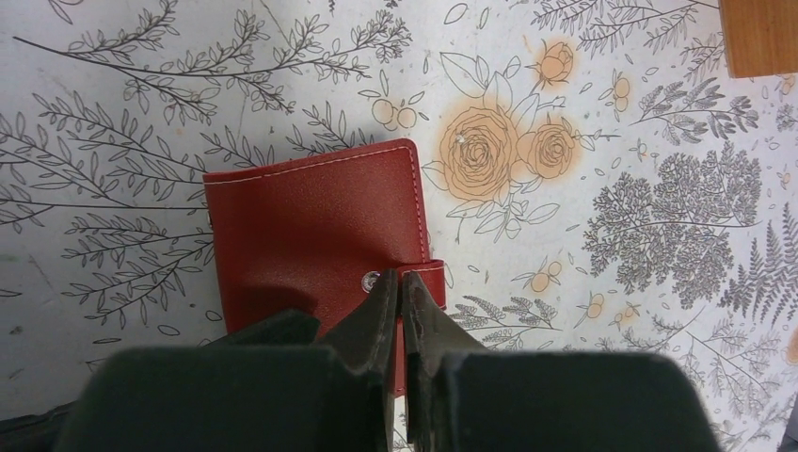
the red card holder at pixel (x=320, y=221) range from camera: 14.5 cm
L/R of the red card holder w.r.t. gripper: left
